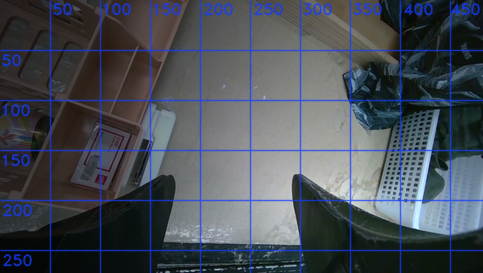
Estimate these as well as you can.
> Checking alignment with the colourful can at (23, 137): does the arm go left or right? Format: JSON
{"result": "left"}
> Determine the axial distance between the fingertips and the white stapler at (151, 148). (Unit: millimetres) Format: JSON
{"result_mm": 102}
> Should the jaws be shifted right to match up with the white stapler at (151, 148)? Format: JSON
{"result": false}
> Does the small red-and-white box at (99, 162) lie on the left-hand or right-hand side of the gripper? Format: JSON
{"result": "left"}
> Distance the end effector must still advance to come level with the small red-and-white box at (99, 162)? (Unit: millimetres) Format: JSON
{"result_mm": 79}
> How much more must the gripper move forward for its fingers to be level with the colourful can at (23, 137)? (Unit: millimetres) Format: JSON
{"result_mm": 61}
